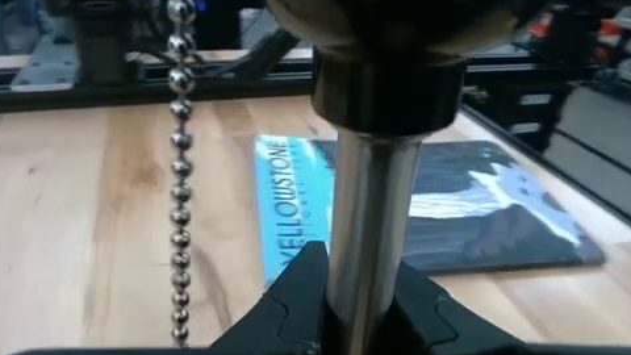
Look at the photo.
Query: how far apart the point at (409, 151) and the point at (364, 214)
Give it in meters. Format: JSON
Result: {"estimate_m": 0.011}
Query: How far back from the lens is the point at (393, 303) (meters)? Format: JSON
Result: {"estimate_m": 0.072}
Query: Estimate depth: the point at (96, 51). Give it in meters. Format: JSON
Result: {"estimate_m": 0.416}
Query: Checking: how far is the point at (393, 249) from the point at (413, 300) (meters)? Format: JSON
Result: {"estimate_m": 0.011}
Query: How far away from the viewer does the point at (364, 214) sit (meters)? Format: JSON
Result: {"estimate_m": 0.064}
Query: is the point at (409, 151) further away than 0.03m from cam
Format: JSON
Result: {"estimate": true}
Query: What distance is the point at (393, 249) from the camera at (meters)? Format: JSON
Result: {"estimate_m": 0.067}
Query: Find the distance between the point at (413, 300) and the camera. Give it in meters. Format: JSON
Result: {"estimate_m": 0.071}
